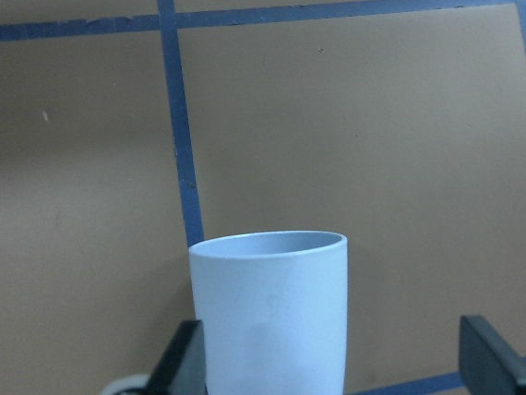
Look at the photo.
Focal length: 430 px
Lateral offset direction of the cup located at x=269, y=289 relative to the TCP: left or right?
left
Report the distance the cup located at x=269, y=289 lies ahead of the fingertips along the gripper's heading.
approximately 1.8 cm
